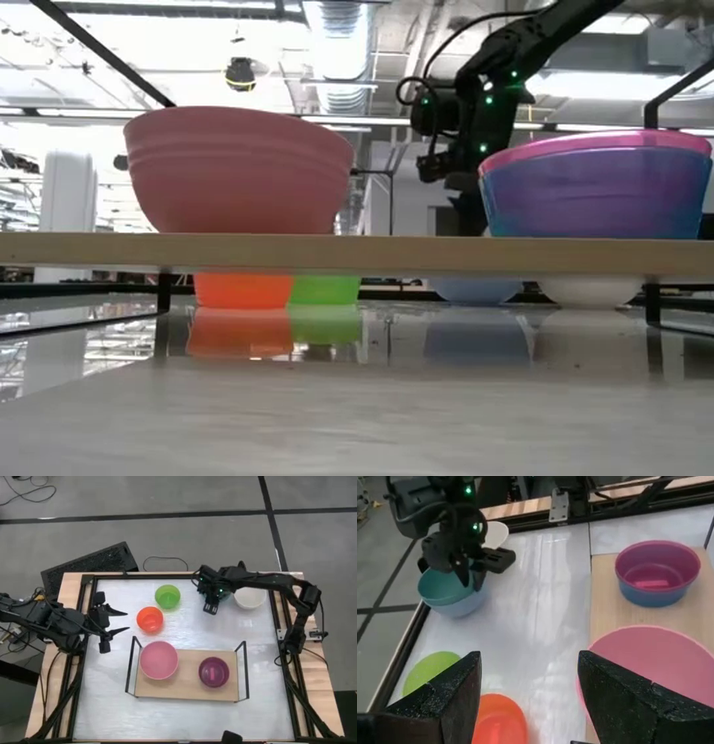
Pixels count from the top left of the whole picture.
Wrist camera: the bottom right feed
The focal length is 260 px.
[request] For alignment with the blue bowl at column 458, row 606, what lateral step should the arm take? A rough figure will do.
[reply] Left 11 cm.
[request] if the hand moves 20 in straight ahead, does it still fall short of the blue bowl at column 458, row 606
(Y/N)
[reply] N.
